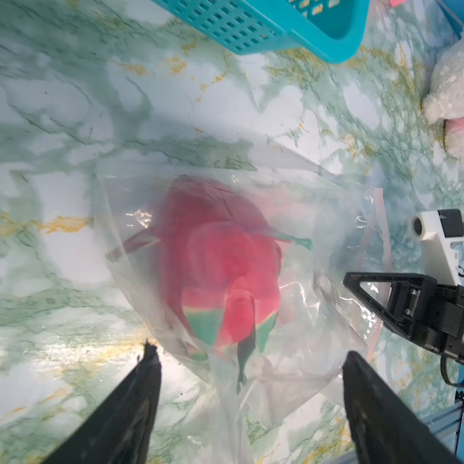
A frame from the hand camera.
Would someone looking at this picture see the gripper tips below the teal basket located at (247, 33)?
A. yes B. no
A.
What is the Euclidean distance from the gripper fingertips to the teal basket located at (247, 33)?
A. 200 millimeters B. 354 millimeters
A.
